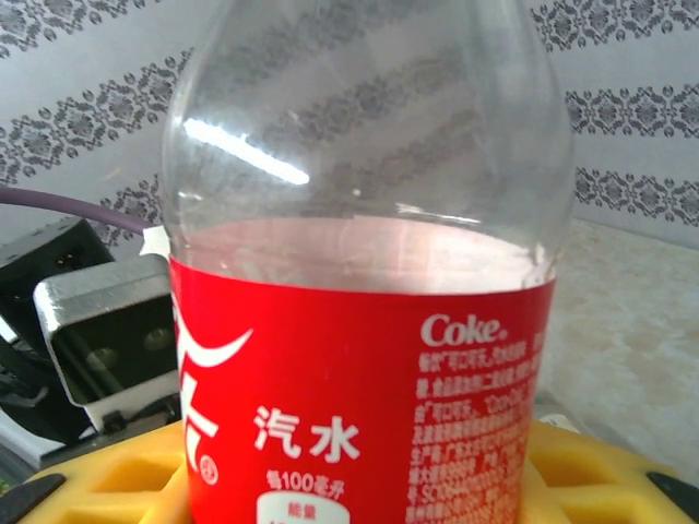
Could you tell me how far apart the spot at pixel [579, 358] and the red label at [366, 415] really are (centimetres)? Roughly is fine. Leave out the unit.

57

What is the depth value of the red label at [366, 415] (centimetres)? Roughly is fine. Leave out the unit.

5

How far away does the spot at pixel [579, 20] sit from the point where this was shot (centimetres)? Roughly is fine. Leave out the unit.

61

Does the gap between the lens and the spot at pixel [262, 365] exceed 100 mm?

no

